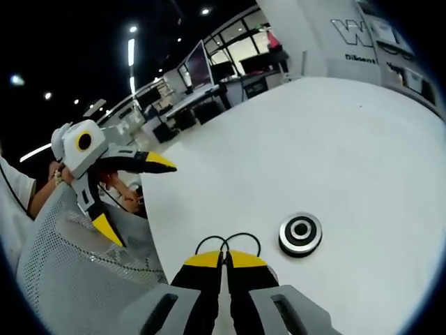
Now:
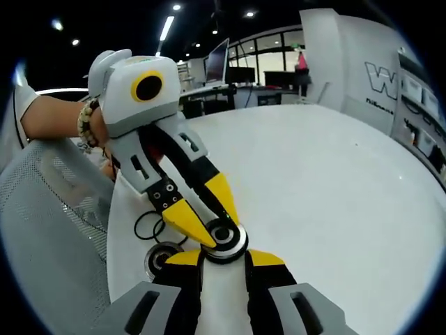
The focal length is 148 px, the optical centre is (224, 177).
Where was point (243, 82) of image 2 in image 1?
[224, 77]
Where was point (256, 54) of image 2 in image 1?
[225, 47]
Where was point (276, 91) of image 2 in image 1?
[259, 75]
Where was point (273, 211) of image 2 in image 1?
[324, 196]
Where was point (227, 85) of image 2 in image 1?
[217, 85]
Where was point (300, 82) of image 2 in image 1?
[278, 60]
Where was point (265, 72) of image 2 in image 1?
[241, 61]
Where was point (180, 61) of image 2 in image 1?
[156, 79]
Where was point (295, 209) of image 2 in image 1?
[340, 187]
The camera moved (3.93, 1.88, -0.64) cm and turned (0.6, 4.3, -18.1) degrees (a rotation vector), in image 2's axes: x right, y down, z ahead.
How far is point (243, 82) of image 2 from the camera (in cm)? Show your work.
In image 1: (224, 77)
Lens distortion: too large to triangulate
Depth ≈ 228.0 cm
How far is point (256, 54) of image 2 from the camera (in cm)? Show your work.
In image 1: (225, 47)
Lens distortion: too large to triangulate
Depth ≈ 293.5 cm
